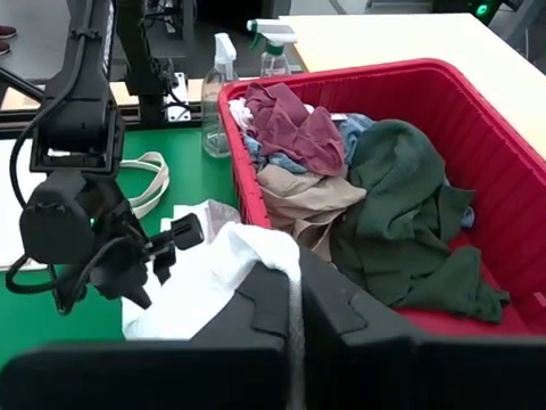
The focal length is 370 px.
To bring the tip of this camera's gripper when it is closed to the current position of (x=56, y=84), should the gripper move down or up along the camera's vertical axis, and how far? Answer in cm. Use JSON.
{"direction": "up", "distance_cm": 13.9}

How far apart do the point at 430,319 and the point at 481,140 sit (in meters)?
0.308

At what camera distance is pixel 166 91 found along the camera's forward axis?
0.759 meters

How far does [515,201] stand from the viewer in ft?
1.953

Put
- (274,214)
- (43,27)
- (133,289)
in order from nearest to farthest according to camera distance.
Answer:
(133,289) → (274,214) → (43,27)

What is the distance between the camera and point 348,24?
121.3 cm

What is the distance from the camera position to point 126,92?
91.3 cm

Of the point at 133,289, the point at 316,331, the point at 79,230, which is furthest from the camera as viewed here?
the point at 133,289

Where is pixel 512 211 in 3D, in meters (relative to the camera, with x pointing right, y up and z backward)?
(0.374, -0.010, -0.604)

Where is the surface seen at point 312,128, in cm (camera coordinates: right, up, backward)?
(6.5, 13.0, -62.9)

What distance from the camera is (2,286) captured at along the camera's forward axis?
0.562 meters

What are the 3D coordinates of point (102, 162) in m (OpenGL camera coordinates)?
(-0.170, 0.043, -0.354)

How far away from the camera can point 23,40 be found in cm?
231.1

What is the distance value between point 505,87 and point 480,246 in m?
0.641

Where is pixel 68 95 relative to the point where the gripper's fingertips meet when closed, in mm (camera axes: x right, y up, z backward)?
(-203, 126, -236)

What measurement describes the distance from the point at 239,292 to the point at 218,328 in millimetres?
15

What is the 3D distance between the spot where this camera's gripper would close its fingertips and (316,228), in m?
0.476

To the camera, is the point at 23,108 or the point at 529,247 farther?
the point at 23,108

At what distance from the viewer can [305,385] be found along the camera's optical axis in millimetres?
79

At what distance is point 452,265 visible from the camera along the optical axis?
0.623 metres

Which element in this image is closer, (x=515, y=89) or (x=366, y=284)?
(x=366, y=284)

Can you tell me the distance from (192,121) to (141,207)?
0.275 metres

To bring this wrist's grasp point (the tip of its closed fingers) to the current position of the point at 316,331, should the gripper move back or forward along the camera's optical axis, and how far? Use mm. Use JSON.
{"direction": "back", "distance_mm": 40}

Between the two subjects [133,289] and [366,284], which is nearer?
[133,289]

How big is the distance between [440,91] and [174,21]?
2147 millimetres

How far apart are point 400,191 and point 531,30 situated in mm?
2853

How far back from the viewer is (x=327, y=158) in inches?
24.64
